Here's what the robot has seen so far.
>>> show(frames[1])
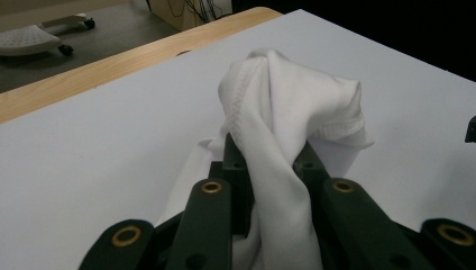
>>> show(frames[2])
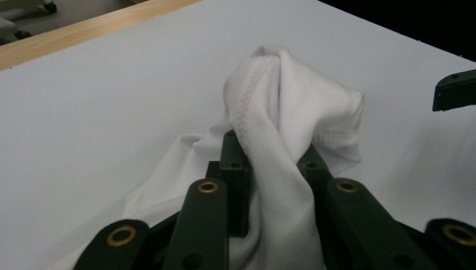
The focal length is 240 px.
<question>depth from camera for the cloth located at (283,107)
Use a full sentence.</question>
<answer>Along the camera's viewing axis, the cloth located at (283,107) is 0.099 m out.</answer>
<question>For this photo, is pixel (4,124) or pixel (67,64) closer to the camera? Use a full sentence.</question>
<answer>Of pixel (4,124) and pixel (67,64), the camera is closer to pixel (4,124).</answer>
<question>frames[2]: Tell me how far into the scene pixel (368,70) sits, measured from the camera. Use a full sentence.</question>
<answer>Along the camera's viewing axis, pixel (368,70) is 0.275 m out.</answer>
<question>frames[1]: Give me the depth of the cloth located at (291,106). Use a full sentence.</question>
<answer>The camera is separated from the cloth located at (291,106) by 0.103 m.</answer>
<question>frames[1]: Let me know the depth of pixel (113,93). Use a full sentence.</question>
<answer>The distance between the camera and pixel (113,93) comes out to 0.294 m.</answer>
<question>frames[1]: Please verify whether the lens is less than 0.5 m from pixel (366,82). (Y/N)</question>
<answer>Y</answer>
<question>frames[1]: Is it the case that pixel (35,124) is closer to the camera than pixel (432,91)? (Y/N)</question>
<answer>Y</answer>
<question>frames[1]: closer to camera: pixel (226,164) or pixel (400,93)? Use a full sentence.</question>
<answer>From the camera's viewpoint, the closer of pixel (226,164) and pixel (400,93) is pixel (226,164).</answer>
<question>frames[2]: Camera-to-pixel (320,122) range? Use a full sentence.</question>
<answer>Pixel (320,122) is at a depth of 0.105 m.</answer>
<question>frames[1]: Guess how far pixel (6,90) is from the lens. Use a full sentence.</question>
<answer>Looking through the camera, pixel (6,90) is about 1.213 m away.</answer>
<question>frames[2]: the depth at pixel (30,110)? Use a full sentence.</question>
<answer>The distance from the camera to pixel (30,110) is 0.214 m.</answer>
